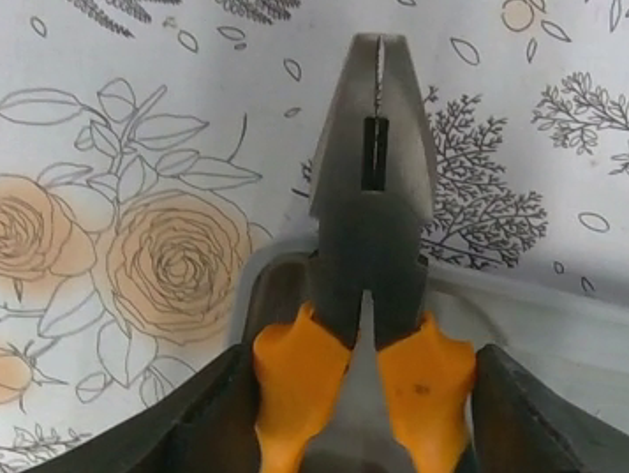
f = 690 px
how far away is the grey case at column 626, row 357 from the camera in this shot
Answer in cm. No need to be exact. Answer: 15 centimeters
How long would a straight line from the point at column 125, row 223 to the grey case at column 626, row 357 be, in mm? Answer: 122 millimeters
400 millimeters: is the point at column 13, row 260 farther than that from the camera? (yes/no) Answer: no
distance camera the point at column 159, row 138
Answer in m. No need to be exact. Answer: 0.17 meters
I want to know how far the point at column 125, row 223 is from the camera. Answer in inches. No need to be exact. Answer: 7 inches
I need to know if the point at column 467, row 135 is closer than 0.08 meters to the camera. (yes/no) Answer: no
